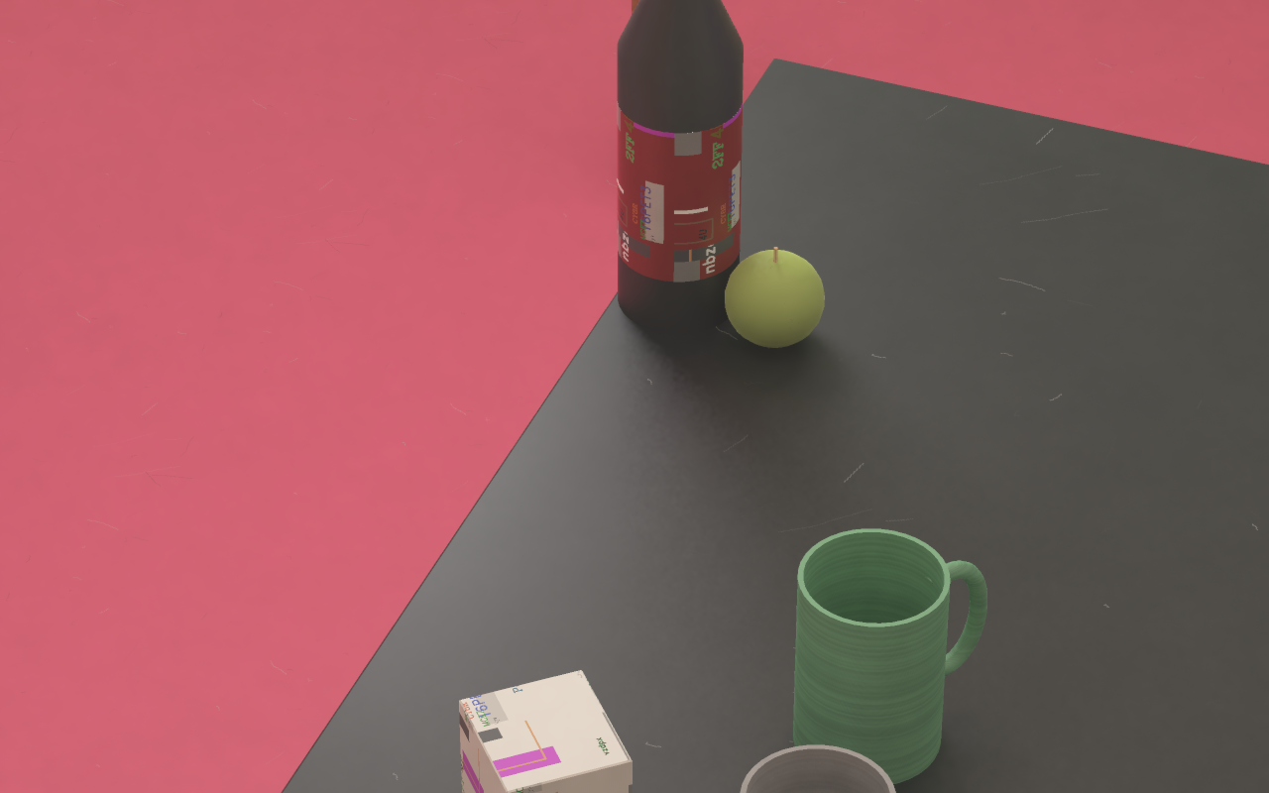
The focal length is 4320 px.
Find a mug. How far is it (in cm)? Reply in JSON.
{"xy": [878, 646], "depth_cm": 228.8}
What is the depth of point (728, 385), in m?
2.633
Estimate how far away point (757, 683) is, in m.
2.417
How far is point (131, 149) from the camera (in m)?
4.271
